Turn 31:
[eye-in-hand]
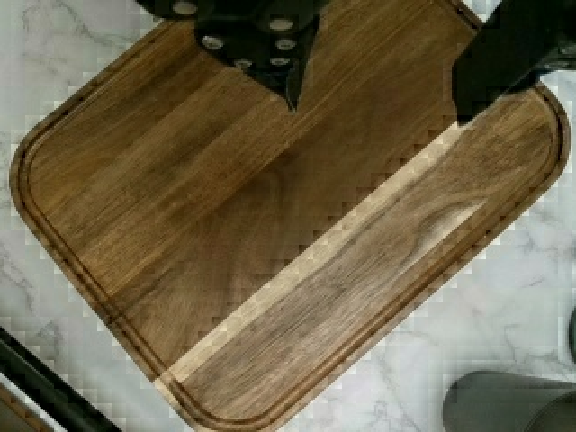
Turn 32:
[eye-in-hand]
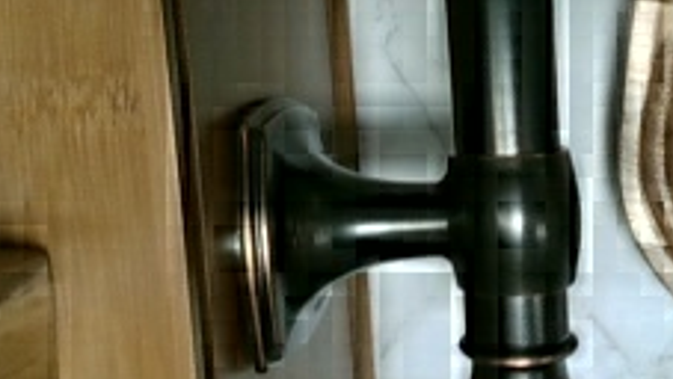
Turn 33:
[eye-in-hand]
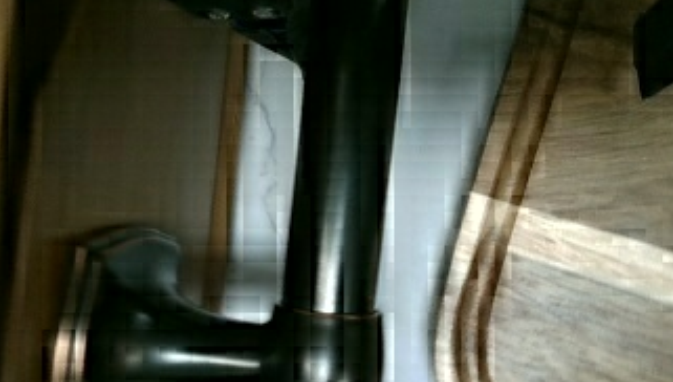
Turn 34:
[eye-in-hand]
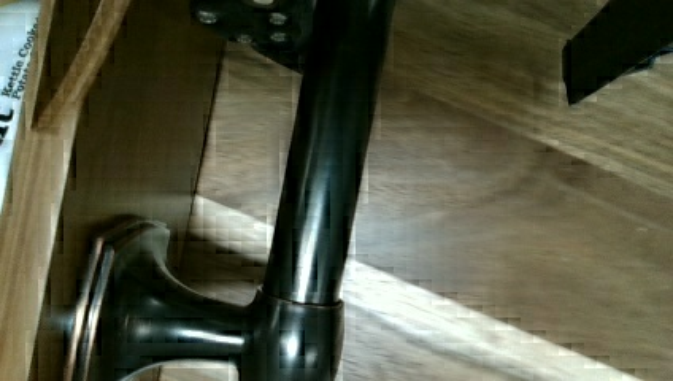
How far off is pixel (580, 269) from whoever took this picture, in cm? Around 20.1 centimetres
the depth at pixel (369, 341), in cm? Around 20.0 centimetres
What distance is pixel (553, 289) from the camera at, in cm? Around 20.1 centimetres
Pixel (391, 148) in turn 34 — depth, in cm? Around 20.0 centimetres
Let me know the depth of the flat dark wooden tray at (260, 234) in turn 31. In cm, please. Around 44.6 centimetres
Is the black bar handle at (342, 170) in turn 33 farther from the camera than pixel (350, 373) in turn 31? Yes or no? No
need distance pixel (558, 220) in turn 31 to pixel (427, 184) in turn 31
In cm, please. Around 11.1 centimetres
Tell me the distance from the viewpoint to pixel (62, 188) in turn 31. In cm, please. Around 44.9 centimetres
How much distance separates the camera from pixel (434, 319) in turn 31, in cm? Around 45.0 centimetres
